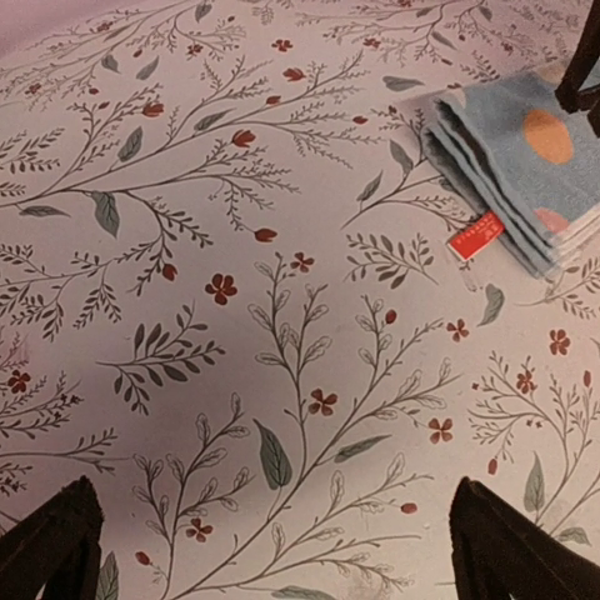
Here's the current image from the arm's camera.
If you stood beside the camera facing the same way as the lens, which side is the towel @ <525, 161> on, right or left? Answer: right
Rotate the picture 90 degrees clockwise: which edge, bottom or top, is the towel @ <525, 161> now closer to? Answer: bottom
